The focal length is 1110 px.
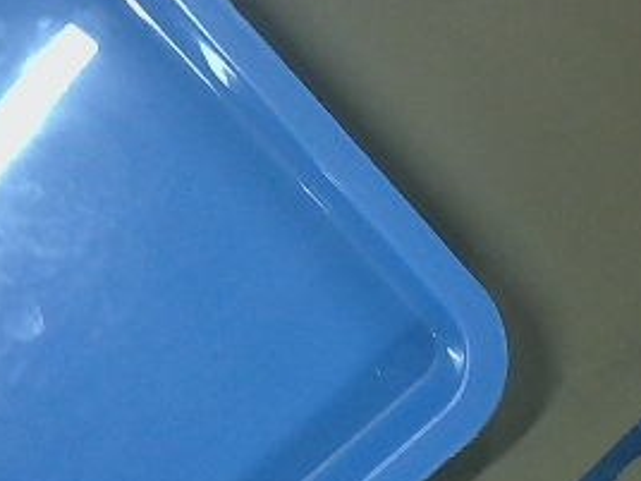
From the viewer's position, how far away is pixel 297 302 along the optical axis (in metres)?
0.404

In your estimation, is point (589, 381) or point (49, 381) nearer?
point (589, 381)

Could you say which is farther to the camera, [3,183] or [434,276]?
[3,183]

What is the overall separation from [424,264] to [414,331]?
1.52 inches

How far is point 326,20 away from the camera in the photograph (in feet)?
1.335

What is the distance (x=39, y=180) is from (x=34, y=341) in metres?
0.058

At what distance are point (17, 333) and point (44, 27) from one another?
0.110 m

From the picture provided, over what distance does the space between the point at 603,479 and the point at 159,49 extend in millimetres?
221

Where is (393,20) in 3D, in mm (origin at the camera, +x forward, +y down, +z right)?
(403, -78, 26)

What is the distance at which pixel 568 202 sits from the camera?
39.0cm

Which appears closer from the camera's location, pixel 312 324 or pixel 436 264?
pixel 436 264

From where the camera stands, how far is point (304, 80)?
40.8 cm

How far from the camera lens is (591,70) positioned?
1.281ft

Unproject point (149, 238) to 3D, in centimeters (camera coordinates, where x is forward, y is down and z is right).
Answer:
(41.4, 0.0, -6.0)

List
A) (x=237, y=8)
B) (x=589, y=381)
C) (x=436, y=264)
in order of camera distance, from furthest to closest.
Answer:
(x=237, y=8), (x=589, y=381), (x=436, y=264)

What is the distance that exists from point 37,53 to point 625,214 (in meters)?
0.217

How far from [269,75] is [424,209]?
0.072 metres

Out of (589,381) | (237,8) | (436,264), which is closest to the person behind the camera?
(436,264)

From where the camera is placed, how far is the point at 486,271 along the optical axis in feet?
1.294

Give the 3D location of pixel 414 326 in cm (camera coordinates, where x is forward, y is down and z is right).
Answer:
(39.4, 3.0, 3.3)

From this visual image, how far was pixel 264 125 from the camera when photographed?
0.402 meters

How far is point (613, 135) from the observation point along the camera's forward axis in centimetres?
38.8

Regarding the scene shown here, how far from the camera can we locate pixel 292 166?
401mm
